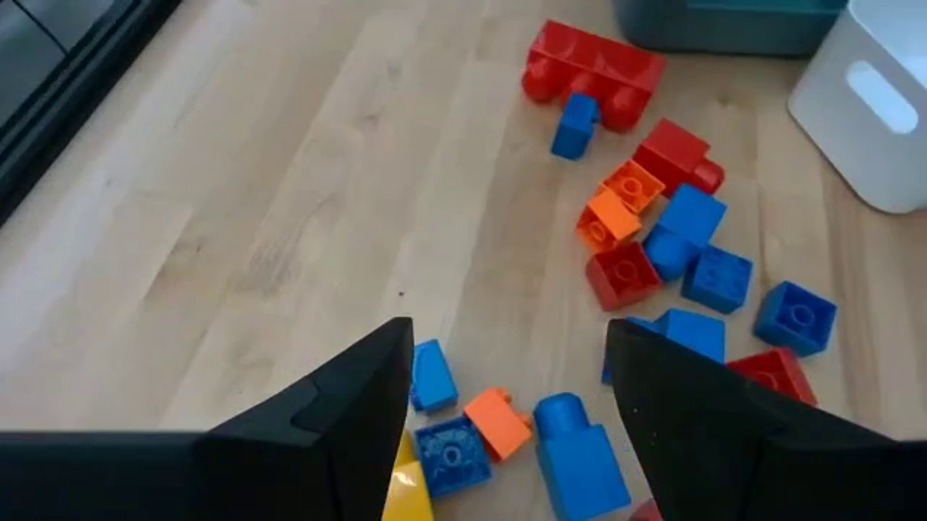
Moving forward 30 mm along where it's aimed, does the hand stay short of the long blue block near (587, 491)? Format: JSON
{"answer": true}
up or down in the cam view to aim at the long blue block near (587, 491)
Format: JSON
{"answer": "down"}
is the long blue block near (587, 491) more right than the gripper fingers
Format: JSON
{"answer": true}
